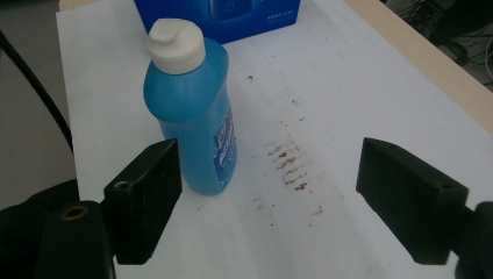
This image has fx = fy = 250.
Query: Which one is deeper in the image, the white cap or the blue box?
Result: the blue box
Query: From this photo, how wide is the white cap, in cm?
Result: 3.0cm
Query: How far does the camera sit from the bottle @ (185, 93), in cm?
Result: 15.4cm
